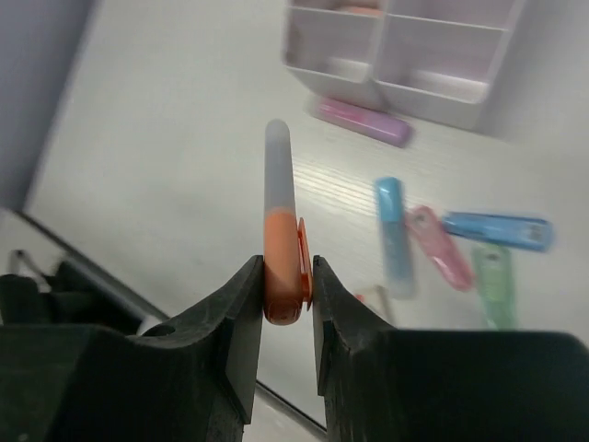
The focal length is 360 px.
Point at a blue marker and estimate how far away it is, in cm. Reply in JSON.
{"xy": [530, 234], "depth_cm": 29.8}
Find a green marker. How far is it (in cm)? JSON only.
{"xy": [493, 271], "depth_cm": 30.7}
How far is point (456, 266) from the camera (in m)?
0.32
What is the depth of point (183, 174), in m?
0.48
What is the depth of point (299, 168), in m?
0.41
